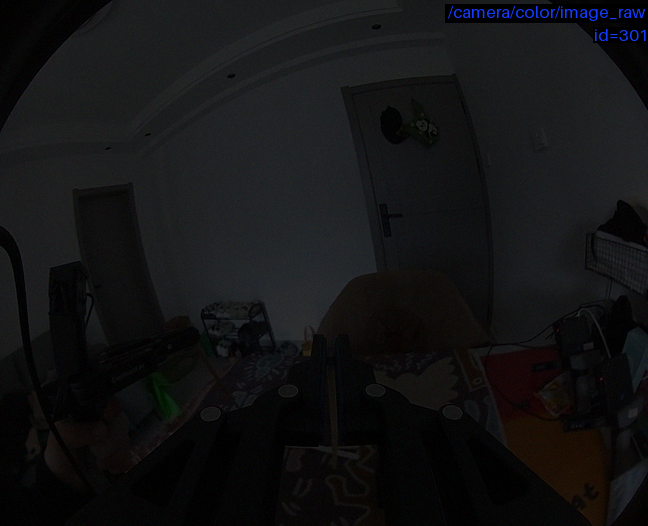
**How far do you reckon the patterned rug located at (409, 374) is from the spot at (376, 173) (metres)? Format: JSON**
{"answer_m": 1.43}

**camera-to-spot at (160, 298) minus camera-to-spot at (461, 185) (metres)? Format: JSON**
{"answer_m": 0.98}

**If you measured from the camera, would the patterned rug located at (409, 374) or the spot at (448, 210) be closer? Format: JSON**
{"answer": "patterned rug located at (409, 374)"}

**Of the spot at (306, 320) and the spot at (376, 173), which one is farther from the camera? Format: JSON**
{"answer": "spot at (306, 320)"}

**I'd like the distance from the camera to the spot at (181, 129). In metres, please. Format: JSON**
{"answer_m": 1.86}

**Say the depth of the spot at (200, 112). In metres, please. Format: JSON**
{"answer_m": 1.69}

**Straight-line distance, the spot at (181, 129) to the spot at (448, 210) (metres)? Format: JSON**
{"answer_m": 2.54}

